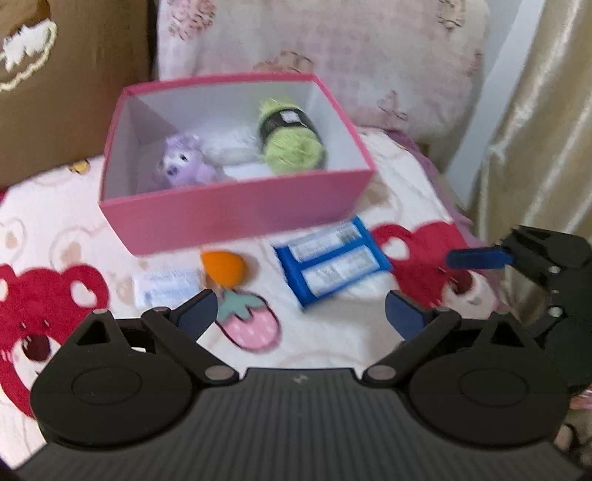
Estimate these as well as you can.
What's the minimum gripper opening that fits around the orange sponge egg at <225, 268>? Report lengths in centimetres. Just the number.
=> 4
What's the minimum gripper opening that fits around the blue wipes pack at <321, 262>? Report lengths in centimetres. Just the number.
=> 8
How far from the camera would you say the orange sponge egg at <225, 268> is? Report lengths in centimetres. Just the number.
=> 28
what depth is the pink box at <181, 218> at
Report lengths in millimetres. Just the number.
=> 250
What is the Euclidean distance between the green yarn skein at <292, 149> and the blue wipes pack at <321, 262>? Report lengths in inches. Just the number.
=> 6
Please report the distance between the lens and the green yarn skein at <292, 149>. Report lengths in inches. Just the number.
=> 13
